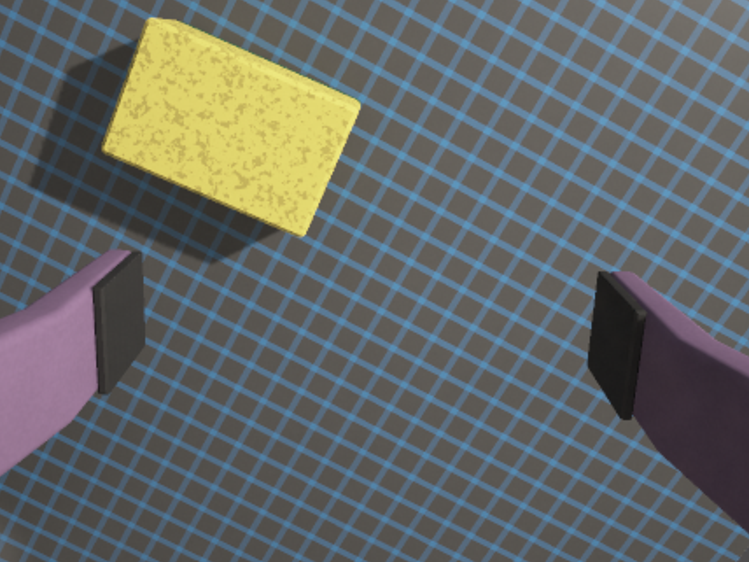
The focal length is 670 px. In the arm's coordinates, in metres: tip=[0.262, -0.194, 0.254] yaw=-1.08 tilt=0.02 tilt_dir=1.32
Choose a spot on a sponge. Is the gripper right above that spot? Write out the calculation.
Sponge: at (230, 125)
Going straight down, the gripper lands at: (377, 156)
Offset right in the image ≈ -0.061 m
Offset up in the image ≈ 0.017 m
Image right, in the arm's axes = (cos(yaw), sin(yaw)) = (cos(-1.08), sin(-1.08)) = (0.471, -0.882)
Image up, in the arm's axes = (-sin(yaw), cos(yaw)) = (0.882, 0.471)
Move = offset right · image right + offset up · image up = -0.061 · (0.471, -0.882) + 0.017 · (0.882, 0.471) = (-0.014, 0.062) m
Target = tip + move = (0.262, -0.194) + (-0.014, 0.062) = (0.248, -0.132) m
Distance to move = √((-0.014)² + 0.062²) = 0.064 m
Lined up (within 0.02 m)? 0.064 ≥ 0.02, so no
